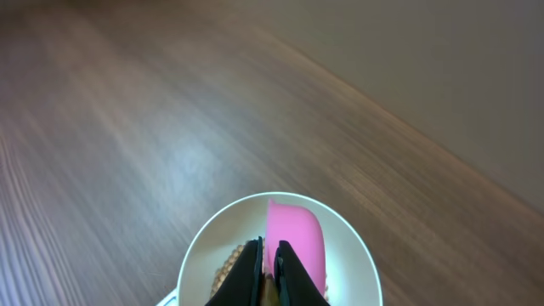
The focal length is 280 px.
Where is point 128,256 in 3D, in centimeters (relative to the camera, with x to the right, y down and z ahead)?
(-17.0, 12.6, 33.1)

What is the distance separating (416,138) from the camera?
0.445 meters

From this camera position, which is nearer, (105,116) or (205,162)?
(205,162)

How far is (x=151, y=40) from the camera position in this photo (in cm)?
56.7

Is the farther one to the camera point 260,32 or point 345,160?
point 260,32

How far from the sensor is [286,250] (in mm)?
83

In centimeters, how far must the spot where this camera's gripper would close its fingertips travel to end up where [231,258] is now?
21.5

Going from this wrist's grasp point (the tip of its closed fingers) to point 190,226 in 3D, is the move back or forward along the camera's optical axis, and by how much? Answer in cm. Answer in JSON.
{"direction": "forward", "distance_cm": 25.9}

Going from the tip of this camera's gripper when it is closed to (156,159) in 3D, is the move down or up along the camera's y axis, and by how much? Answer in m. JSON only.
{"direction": "up", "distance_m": 0.025}

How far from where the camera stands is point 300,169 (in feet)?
1.334

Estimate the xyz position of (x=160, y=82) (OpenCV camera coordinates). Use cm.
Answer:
(-19.8, -12.8, 49.9)

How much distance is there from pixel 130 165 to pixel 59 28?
414 mm

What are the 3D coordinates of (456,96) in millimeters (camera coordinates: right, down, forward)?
(260, -78, 380)

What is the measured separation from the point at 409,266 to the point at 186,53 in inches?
20.59

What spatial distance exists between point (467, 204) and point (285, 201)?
0.286 metres

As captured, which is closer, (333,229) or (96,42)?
(333,229)

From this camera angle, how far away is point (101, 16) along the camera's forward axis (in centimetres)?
61.0

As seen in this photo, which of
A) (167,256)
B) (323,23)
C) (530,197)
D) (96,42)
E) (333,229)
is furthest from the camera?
(96,42)

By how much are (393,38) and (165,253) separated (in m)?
0.429

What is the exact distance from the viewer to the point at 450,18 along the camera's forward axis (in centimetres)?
33.3

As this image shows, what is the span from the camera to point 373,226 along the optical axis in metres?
0.362

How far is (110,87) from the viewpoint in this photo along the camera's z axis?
19.22 inches

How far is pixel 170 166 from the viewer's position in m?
0.403

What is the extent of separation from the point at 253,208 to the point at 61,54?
530 mm

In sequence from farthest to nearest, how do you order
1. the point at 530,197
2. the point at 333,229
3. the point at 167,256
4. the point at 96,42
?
1. the point at 96,42
2. the point at 530,197
3. the point at 167,256
4. the point at 333,229

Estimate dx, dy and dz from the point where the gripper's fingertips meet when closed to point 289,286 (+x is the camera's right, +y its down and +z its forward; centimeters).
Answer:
(0.5, -0.4, -3.2)

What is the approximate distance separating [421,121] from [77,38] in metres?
0.677
